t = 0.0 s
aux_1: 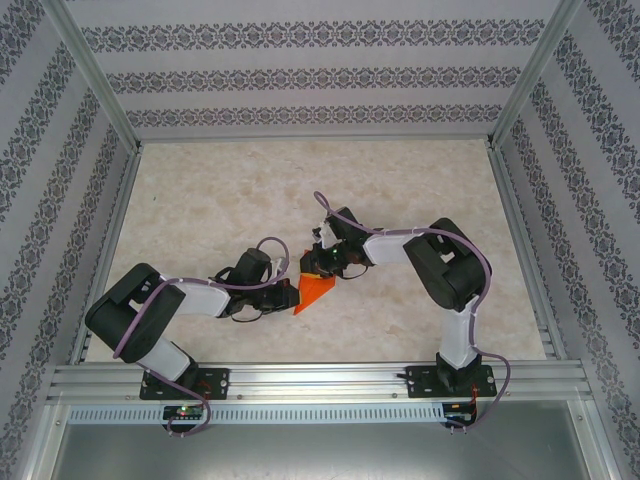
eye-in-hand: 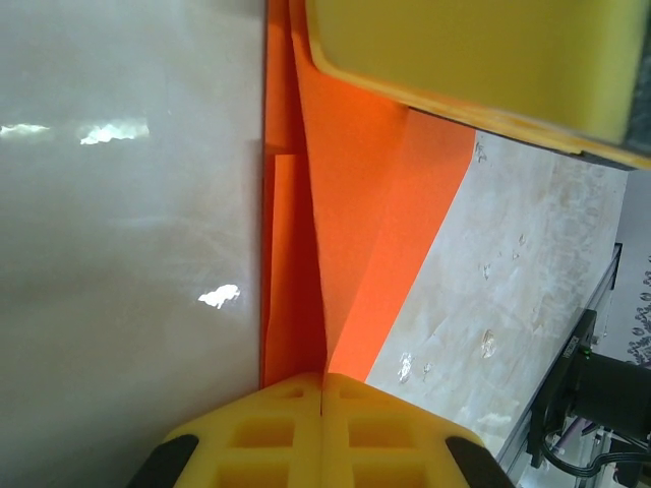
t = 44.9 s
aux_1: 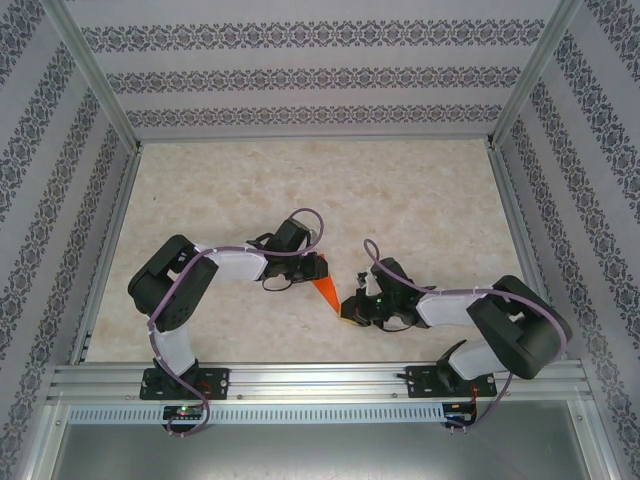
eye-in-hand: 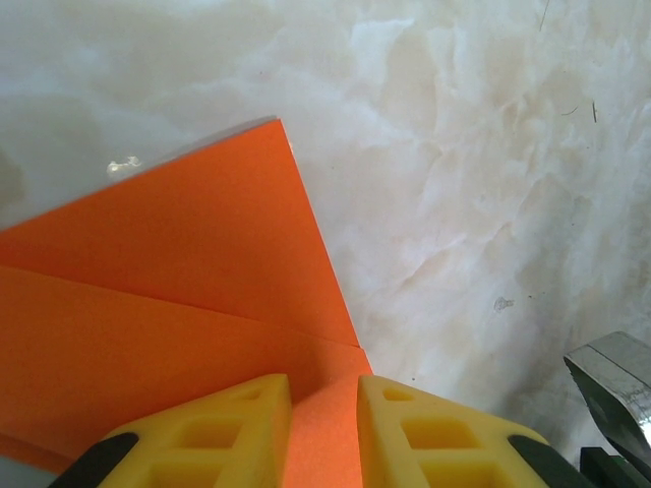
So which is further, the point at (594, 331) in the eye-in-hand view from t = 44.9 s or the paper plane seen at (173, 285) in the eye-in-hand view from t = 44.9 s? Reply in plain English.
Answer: The point at (594, 331) in the eye-in-hand view from t = 44.9 s lies farther out.
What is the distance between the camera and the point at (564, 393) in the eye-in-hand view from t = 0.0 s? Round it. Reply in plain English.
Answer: About 34 centimeters.
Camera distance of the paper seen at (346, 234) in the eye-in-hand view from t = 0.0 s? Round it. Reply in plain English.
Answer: Depth: 9 centimeters.
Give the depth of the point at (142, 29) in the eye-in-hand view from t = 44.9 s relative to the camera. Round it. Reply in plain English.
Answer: The point at (142, 29) in the eye-in-hand view from t = 44.9 s sits about 6 centimeters away.
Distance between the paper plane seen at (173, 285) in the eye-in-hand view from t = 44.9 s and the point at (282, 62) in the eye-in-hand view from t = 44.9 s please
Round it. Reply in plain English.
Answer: Close to 5 centimeters.
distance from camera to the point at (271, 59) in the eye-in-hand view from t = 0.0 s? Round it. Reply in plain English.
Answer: About 7 centimeters.
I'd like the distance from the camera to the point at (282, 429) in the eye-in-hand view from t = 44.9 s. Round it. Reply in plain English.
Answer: I'd say 9 centimeters.
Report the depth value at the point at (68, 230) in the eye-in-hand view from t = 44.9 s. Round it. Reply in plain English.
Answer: Looks like 6 centimeters.
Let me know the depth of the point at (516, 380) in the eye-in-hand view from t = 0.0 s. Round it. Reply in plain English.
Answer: 25 centimeters.
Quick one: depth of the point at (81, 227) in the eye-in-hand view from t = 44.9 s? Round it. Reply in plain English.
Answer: The point at (81, 227) in the eye-in-hand view from t = 44.9 s sits about 6 centimeters away.
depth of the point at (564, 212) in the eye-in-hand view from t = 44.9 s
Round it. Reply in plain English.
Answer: Its depth is about 17 centimeters.
